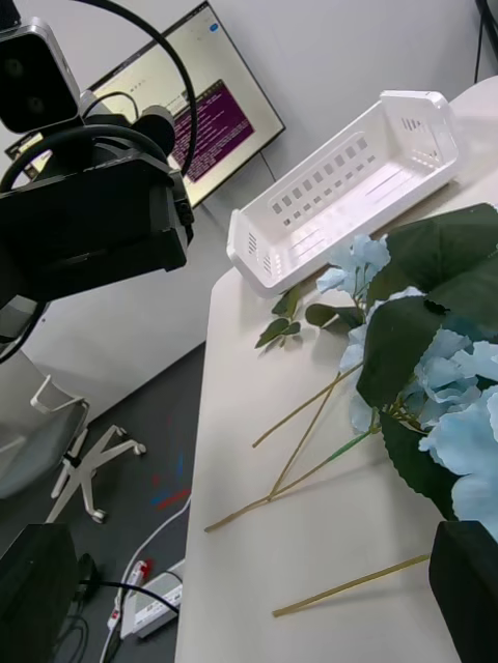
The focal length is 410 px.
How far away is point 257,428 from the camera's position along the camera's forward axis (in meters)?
0.486

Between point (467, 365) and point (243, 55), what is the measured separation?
2.124 m

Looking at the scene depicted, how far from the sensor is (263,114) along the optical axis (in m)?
1.897

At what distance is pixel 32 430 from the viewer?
89.95 inches

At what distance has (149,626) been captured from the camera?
1.306 meters

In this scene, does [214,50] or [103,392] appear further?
[103,392]

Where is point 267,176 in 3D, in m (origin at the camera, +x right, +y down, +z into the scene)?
(0.127, -0.849, 2.206)

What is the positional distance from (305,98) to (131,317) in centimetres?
159.1

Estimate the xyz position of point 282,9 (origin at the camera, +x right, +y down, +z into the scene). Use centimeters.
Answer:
(17.6, -145.7, 181.3)

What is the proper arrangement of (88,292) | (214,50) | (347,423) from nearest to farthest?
(347,423), (214,50), (88,292)

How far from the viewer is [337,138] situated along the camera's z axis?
787mm

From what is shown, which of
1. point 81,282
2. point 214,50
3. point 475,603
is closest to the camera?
point 475,603

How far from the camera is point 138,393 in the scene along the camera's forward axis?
2914mm

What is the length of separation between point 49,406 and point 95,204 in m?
2.176

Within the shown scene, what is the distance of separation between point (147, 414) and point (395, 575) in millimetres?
2413

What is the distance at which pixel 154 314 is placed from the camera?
2.599 meters

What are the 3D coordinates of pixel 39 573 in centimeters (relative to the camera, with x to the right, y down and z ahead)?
(-4.2, 5.0, 8.4)

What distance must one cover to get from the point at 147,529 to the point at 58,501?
2.752ft

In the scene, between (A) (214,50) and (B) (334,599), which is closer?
(B) (334,599)

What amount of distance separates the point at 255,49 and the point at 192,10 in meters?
0.322

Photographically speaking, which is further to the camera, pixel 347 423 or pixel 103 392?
pixel 103 392

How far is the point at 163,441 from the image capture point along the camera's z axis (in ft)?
7.184

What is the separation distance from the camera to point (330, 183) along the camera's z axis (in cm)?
82.9
